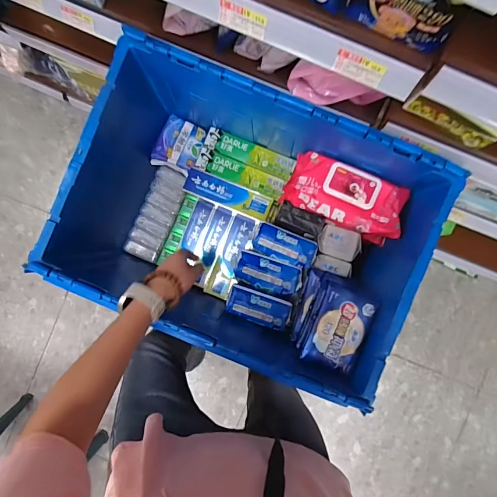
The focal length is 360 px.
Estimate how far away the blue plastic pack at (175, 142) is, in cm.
78.4
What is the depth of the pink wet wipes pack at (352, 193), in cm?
66.8
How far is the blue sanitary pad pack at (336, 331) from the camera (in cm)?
62.0
